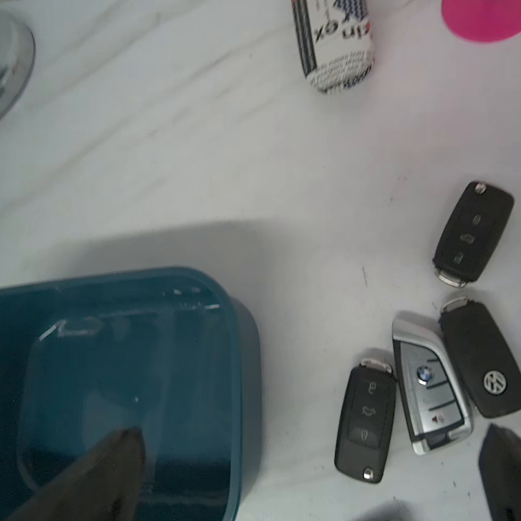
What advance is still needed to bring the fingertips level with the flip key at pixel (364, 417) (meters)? 0.096
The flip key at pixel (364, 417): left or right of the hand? right
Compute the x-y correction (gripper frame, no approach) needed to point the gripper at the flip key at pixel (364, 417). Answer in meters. right 0.031, then down 0.107
